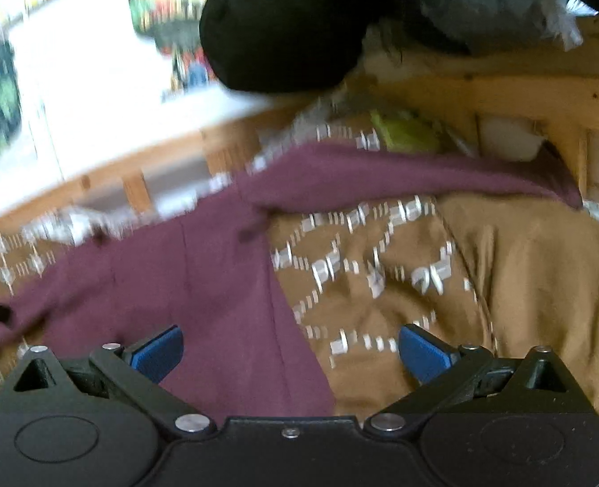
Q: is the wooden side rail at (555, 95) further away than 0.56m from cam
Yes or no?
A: no
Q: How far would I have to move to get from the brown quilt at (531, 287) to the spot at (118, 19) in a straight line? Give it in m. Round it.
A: The distance separating the brown quilt at (531, 287) and the spot at (118, 19) is roughly 0.87m.
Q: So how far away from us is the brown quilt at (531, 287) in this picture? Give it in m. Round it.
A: From the look of it, the brown quilt at (531, 287) is 0.15m from the camera.
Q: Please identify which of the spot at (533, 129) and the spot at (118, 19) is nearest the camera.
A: Of the spot at (533, 129) and the spot at (118, 19), nearest the camera position is the spot at (533, 129).
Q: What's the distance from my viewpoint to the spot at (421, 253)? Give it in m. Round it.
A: The distance between the lens and the spot at (421, 253) is 0.23m.
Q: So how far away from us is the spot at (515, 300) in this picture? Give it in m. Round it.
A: The camera is separated from the spot at (515, 300) by 0.16m.
